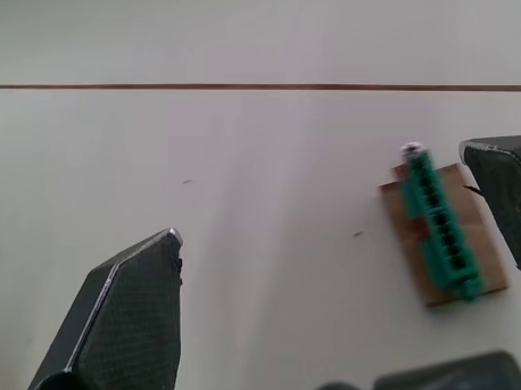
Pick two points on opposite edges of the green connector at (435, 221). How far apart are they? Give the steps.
Real size ~ 5.0 cm
Opposite edges: (408, 144), (464, 299)
Size in pixels = sqrt((464 - 408)**2 + (299 - 144)**2) = 165 px
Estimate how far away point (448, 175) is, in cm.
13.4
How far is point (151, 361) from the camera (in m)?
0.080
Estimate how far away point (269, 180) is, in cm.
16.4
